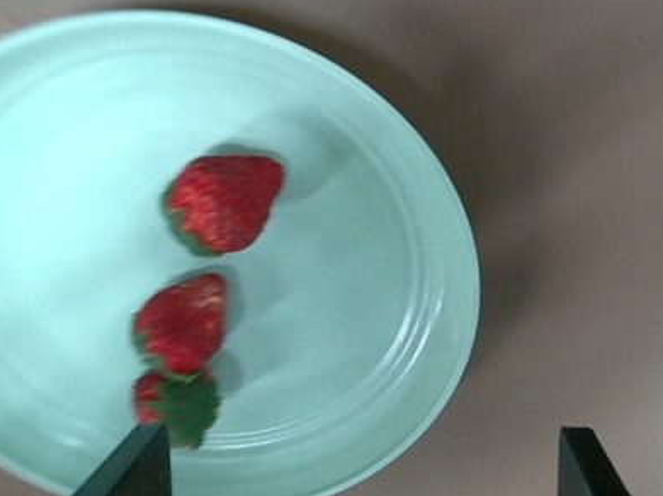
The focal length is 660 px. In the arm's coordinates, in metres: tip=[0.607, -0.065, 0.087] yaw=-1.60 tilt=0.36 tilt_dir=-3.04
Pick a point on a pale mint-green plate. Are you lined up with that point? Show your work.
Pale mint-green plate: at (369, 202)
Going straight down, the gripper lands at: (367, 265)
Error right in the image ≈ 0.002 m
Error up in the image ≈ 0.025 m
Image right, in the arm's axes = (cos(yaw), sin(yaw)) = (cos(-1.60), sin(-1.60)) = (-0.029, -1.000)
Image up, in the arm's axes = (-sin(yaw), cos(yaw)) = (1.000, -0.029)
Move = error right * image right + error up * image up = 0.002 * (-0.029, -1.000) + 0.025 * (1.000, -0.029) = (0.025, -0.003) m
New position = tip + move = (0.607, -0.065) + (0.025, -0.003) = (0.632, -0.068) m
Distance to move = sqrt(0.025^2 + (-0.003)^2) = 0.025 m
Lined up (within 0.02 m)? 0.025 >= 0.02, so no
